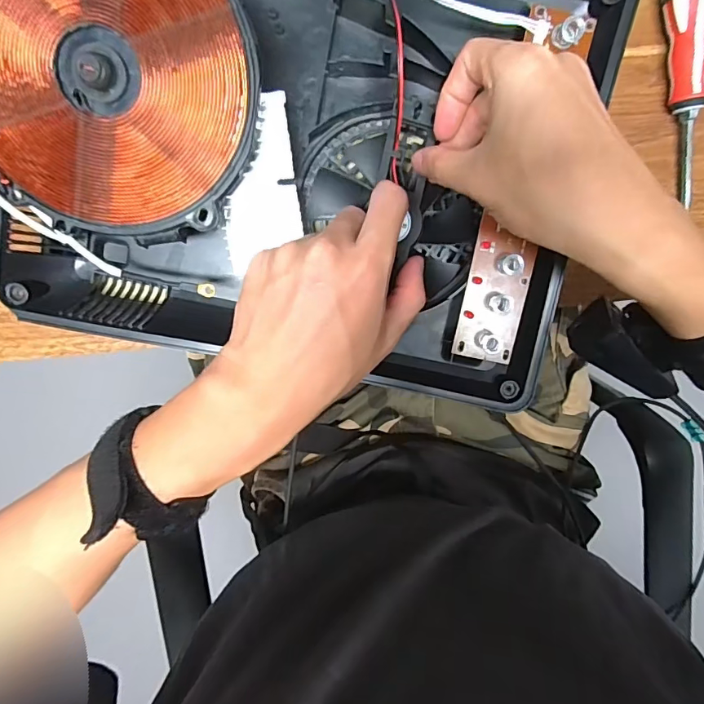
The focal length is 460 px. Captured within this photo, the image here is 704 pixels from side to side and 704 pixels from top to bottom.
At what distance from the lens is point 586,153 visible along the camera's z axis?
18.7cm

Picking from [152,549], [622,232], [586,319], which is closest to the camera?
[622,232]

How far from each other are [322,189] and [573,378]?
0.35m

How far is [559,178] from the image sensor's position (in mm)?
189

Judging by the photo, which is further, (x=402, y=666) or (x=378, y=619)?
(x=378, y=619)

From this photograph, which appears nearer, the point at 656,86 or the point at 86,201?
the point at 86,201

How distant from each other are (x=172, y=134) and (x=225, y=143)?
27 millimetres

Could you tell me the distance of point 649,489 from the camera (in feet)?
1.50

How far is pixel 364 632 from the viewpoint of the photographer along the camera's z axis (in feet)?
0.89

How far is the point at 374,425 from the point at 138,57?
0.40 metres

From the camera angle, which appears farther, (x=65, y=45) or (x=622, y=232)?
(x=65, y=45)

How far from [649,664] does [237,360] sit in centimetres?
27.7

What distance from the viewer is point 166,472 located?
240 mm

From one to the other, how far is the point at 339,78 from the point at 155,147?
4.87 inches

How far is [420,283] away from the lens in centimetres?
27.5

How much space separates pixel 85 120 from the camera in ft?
0.86

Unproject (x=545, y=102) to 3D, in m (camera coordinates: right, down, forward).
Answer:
(0.085, -0.108, 0.190)

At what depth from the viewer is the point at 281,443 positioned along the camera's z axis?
0.25m

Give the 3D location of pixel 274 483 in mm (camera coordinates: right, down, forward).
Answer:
(-74, 134, 484)

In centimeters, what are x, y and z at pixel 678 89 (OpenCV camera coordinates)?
(22.4, -17.9, 28.9)

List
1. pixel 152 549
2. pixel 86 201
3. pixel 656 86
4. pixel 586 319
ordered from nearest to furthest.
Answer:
pixel 586 319 → pixel 86 201 → pixel 656 86 → pixel 152 549

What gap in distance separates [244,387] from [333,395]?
44 millimetres

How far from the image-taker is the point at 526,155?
0.20m
